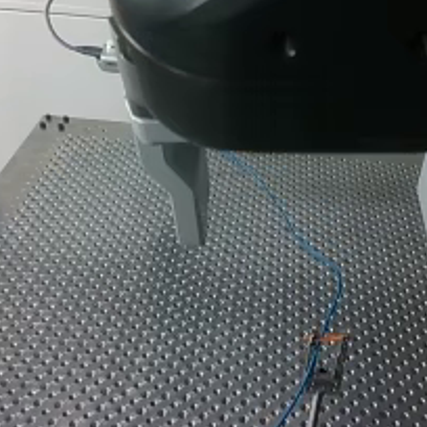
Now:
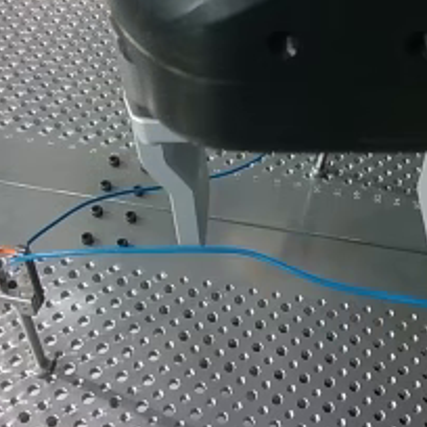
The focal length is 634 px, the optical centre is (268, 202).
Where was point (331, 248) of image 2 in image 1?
out of view
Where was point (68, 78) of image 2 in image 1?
[36, 381]
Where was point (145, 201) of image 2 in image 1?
out of view
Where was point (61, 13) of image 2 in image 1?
[34, 308]
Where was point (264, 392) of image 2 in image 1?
out of view
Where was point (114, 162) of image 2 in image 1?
out of view
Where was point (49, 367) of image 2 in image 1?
out of view
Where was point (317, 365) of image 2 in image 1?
out of view
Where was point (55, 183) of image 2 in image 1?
out of view
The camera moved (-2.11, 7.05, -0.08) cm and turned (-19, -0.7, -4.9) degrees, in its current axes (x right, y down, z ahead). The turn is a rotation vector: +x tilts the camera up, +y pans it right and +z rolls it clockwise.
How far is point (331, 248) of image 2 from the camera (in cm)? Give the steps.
Same point in image 1: out of view, so can't triangulate
Estimated depth ≈ 58.2 cm
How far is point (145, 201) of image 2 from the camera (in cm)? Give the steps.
Same point in image 1: out of view, so can't triangulate
Estimated depth ≈ 58.5 cm
